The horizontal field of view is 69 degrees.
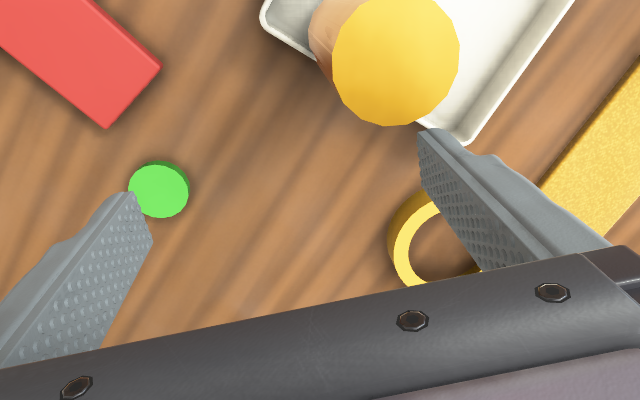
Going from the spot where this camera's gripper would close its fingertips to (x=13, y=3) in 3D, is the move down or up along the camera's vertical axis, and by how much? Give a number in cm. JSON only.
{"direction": "up", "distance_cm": 9.5}

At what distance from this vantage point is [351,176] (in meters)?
0.31

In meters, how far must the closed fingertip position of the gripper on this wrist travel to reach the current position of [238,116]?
0.11

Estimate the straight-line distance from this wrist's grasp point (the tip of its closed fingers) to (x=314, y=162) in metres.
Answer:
0.12

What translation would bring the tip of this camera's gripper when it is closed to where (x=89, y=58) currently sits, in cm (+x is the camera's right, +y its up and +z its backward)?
(-10.8, 7.1, -6.5)

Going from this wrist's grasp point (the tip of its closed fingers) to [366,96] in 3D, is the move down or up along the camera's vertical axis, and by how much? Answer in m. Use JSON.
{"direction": "up", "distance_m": 0.034}

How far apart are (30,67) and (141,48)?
5.9cm

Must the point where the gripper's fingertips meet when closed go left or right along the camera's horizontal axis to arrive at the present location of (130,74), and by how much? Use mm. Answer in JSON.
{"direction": "left", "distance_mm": 88}

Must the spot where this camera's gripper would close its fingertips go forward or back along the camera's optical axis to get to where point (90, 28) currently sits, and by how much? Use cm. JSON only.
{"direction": "forward", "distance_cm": 5.9}

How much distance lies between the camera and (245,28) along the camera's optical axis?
0.26m

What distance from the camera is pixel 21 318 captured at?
0.359 ft

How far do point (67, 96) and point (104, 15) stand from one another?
4.9cm

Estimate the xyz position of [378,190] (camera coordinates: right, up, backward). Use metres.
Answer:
(0.039, 0.006, -0.313)

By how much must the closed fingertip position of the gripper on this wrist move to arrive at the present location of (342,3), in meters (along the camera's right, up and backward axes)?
(0.025, 0.078, -0.010)

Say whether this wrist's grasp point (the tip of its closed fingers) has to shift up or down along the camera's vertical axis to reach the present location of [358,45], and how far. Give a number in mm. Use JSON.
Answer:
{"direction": "up", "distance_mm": 51}

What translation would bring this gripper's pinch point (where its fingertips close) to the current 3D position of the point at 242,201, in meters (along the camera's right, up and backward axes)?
(-0.035, -0.006, -0.121)

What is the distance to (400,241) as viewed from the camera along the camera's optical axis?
1.011 feet

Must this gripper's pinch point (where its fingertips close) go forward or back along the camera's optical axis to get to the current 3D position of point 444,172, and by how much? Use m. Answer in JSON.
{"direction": "back", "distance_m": 0.037}

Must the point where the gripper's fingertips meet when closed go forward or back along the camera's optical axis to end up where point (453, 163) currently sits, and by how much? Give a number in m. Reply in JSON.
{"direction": "back", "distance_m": 0.040}

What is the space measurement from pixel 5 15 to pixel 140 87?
7.1cm
